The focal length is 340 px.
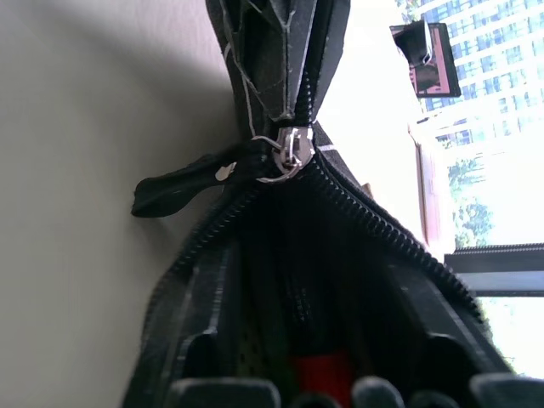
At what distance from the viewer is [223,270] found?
67mm

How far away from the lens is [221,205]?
0.255ft

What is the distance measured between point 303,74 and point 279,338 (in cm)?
6.2

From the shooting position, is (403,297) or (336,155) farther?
(336,155)

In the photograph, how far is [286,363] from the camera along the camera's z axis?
8.1cm

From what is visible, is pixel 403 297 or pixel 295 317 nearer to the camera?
pixel 403 297

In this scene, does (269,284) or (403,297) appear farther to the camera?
(269,284)

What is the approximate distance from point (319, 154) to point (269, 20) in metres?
0.029

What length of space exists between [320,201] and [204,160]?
0.037 meters

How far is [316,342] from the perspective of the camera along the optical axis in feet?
0.268

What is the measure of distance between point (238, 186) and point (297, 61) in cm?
3.0

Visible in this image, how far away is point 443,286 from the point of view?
0.064m

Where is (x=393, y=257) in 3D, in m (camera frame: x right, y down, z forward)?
(0.025, 0.011, 0.068)

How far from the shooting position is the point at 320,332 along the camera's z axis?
8.2 cm

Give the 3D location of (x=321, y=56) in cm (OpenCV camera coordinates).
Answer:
(1.1, -3.1, 7.2)

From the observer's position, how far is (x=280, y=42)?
0.068 meters

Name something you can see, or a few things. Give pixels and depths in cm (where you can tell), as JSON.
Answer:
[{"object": "black pull cord", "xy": [174, 193]}, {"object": "red marker", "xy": [323, 374], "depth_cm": 7.7}, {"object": "zipper slider", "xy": [289, 157], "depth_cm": 7.2}]

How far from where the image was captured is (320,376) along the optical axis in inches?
3.04
